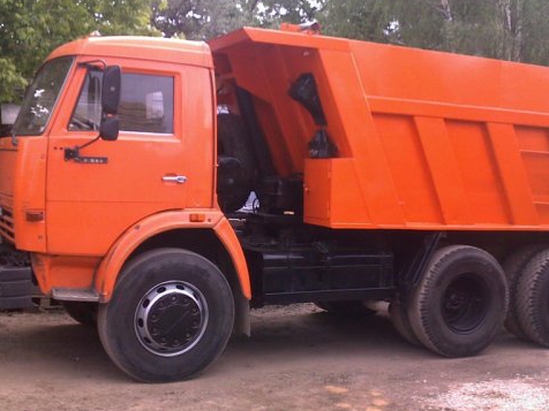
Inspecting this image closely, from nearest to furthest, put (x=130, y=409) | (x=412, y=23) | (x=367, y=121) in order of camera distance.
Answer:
(x=130, y=409) < (x=367, y=121) < (x=412, y=23)

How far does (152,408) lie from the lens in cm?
541

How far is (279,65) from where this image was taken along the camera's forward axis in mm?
6765

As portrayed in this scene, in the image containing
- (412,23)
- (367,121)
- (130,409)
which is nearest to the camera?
(130,409)

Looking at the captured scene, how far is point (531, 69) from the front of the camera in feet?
24.1

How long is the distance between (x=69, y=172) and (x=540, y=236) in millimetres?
4765

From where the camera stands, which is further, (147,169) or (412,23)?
(412,23)

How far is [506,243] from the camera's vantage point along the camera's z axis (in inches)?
302

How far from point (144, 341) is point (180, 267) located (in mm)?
626

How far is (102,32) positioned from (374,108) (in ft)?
16.5

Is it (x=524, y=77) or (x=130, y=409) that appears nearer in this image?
(x=130, y=409)

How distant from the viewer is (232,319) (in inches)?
240

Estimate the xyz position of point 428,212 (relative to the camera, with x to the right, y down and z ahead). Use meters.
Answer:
(1.41, 0.06, 6.89)

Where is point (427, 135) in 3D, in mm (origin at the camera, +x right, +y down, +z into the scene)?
(1385, -638, 6789)

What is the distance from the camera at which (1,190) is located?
6232mm

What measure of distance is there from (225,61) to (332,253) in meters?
2.10

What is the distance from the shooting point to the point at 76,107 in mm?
5700

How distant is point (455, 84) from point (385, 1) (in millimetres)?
12881

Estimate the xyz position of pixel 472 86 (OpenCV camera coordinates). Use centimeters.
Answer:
(186, -112, 704)

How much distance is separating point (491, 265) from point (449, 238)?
470 mm

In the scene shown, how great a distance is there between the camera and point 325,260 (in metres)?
6.74

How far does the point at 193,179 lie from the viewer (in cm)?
598

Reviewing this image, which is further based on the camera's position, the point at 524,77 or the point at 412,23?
the point at 412,23
